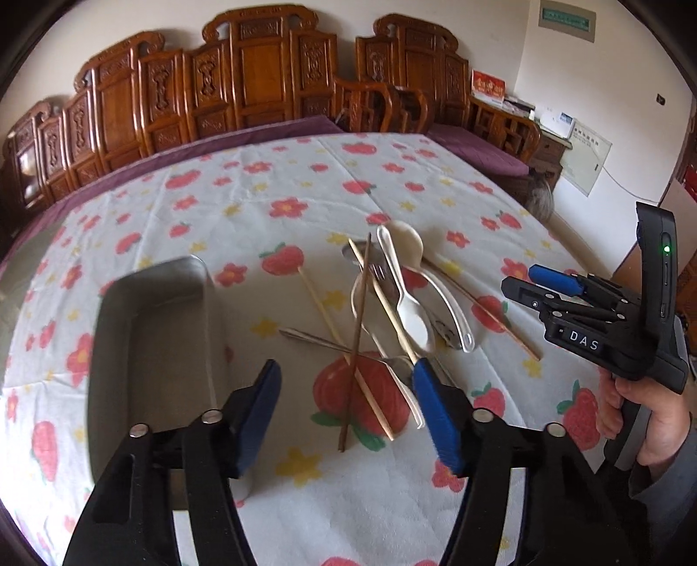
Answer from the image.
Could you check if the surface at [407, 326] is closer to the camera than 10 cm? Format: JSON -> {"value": false}
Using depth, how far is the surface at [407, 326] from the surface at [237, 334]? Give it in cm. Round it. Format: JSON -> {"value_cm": 15}
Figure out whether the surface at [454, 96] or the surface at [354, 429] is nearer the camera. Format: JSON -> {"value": "surface at [354, 429]"}
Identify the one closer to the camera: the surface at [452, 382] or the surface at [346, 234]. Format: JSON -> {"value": "surface at [452, 382]"}
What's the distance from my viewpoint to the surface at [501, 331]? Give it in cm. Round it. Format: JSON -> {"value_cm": 25}
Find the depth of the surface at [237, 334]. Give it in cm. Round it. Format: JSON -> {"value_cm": 23}
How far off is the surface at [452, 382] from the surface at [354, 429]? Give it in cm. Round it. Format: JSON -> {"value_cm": 9}
